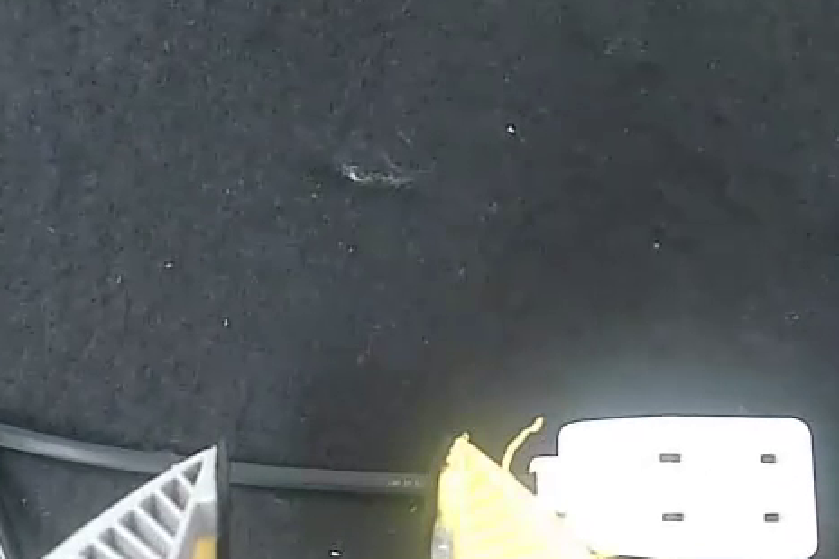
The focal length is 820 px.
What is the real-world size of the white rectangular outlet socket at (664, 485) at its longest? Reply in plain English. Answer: close to 5.5 cm
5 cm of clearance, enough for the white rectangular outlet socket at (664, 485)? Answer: yes
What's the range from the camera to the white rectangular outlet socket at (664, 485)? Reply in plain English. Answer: 16.4 cm or so.
